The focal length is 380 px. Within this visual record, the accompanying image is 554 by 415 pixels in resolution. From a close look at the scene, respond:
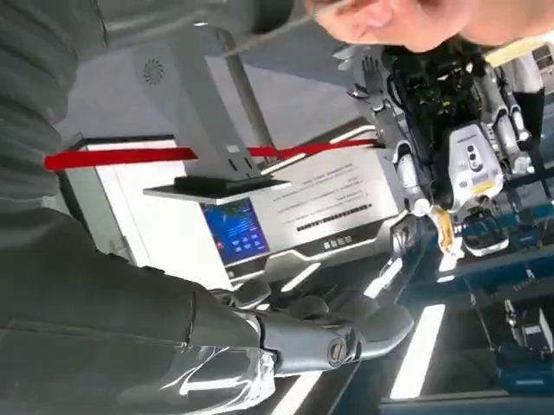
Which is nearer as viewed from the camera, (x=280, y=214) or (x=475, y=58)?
(x=475, y=58)

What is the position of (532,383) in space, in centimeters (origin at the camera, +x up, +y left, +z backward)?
(-87.7, -126.9, -172.3)

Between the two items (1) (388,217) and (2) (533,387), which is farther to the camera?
(1) (388,217)

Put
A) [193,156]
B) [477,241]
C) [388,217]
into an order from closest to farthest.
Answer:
1. [193,156]
2. [477,241]
3. [388,217]

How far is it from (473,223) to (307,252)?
260.99 inches

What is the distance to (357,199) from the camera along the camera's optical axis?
305.39 inches

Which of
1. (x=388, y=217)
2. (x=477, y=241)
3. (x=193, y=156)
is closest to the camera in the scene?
(x=193, y=156)

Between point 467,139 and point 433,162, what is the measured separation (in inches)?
7.66

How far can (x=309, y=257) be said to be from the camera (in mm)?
8453

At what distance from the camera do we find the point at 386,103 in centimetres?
185.5

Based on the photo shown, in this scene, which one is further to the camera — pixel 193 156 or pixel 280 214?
pixel 280 214

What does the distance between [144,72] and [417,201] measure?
4.347 feet

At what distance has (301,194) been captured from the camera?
27.198ft

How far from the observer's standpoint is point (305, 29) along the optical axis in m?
2.790

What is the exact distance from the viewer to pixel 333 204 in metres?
7.990

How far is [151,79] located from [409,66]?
1.217 m

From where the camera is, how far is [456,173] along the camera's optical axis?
1.730 m

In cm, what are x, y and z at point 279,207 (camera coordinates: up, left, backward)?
(0.7, -7.1, -859.7)

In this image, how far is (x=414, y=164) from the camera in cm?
181.8

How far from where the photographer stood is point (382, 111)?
1849 mm

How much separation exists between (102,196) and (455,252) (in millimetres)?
2734

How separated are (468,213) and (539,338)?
70.6 cm

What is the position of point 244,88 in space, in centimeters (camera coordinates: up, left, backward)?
(61.1, 16.1, -194.8)
